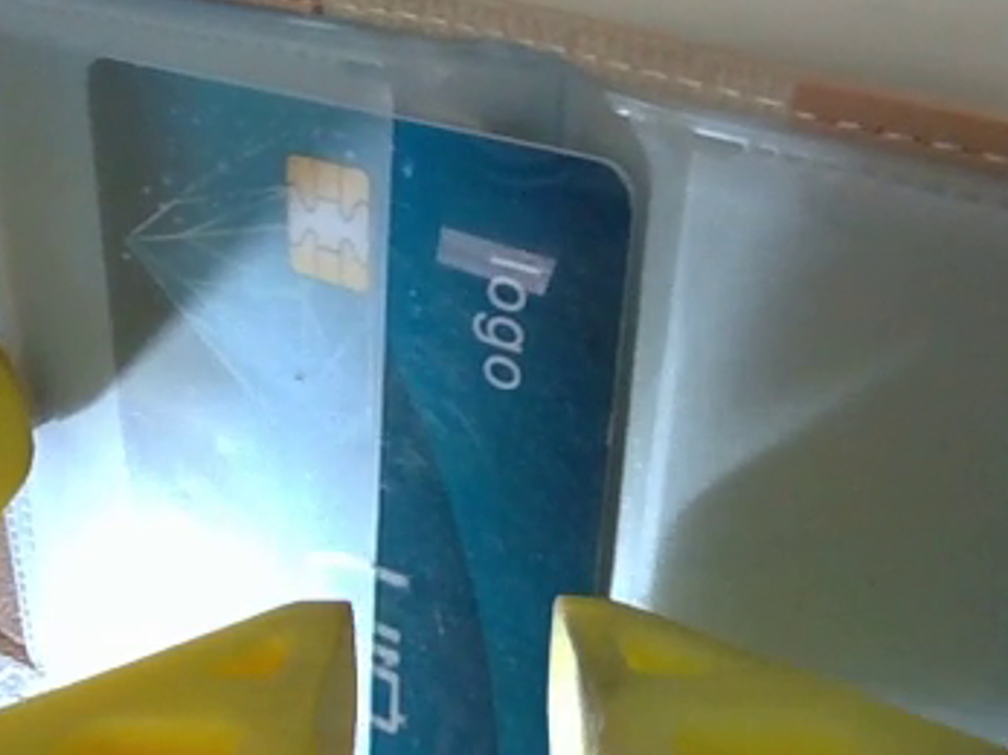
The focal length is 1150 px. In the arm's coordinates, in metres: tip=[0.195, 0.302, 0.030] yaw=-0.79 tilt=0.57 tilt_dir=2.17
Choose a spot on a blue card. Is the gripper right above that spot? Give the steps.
Blue card: pixel (445, 396)
Spot straight below the gripper: (521, 584)
Gap right in the image ≈ -0.009 m
Gap up in the image ≈ 0.016 m
Image right, in the arm's axes = (cos(yaw), sin(yaw)) = (cos(-0.79), sin(-0.79)) = (0.704, -0.710)
Image up, in the arm's axes = (-sin(yaw), cos(yaw)) = (0.710, 0.704)
Move = gap right × image right + gap up × image up = -0.009 × (0.704, -0.710) + 0.016 × (0.710, 0.704) = (0.005, 0.018) m
New position = tip + move = (0.195, 0.302) + (0.005, 0.018) = (0.200, 0.320) m
Length of the move = √(0.005² + 0.018²) = 0.019 m
Lined up (within 0.02 m)? 0.019 < 0.02, so yes
